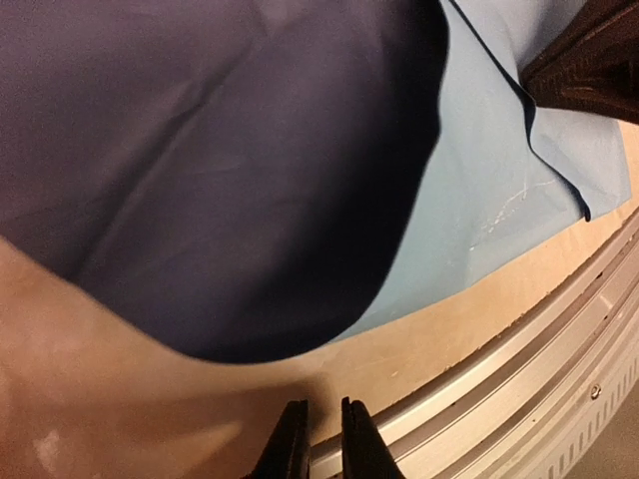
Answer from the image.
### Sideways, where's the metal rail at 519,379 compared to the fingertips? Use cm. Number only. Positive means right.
8.9

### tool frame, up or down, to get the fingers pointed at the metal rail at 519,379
down

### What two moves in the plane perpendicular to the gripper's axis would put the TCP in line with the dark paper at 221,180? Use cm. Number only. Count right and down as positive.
[-2.9, -6.1]

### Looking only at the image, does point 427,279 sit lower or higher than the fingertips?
Higher.

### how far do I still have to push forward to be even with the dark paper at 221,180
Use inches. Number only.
1.2

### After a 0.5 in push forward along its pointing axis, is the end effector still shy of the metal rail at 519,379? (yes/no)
Yes.

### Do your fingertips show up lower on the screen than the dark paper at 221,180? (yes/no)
Yes.

